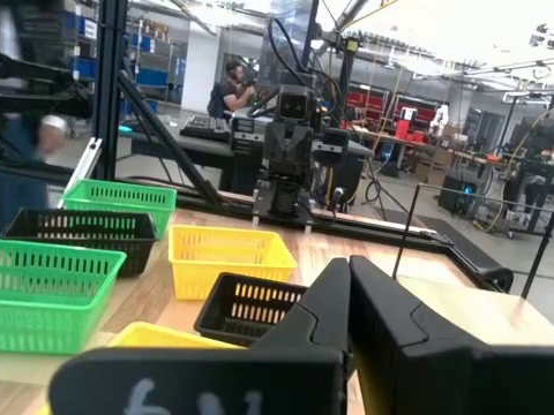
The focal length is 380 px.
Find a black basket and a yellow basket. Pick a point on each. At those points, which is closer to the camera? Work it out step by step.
Black basket: at (59, 223), depth ≈ 50.4 cm
Yellow basket: at (210, 251), depth ≈ 56.4 cm
Compare the depths: 50.4 < 56.4
Closer: black basket
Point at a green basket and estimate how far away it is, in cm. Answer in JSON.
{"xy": [23, 289], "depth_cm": 39.8}
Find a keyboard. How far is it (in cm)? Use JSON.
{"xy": [203, 127], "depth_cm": 129.1}
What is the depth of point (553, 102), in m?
4.502
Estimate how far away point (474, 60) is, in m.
4.339
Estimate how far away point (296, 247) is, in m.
0.693
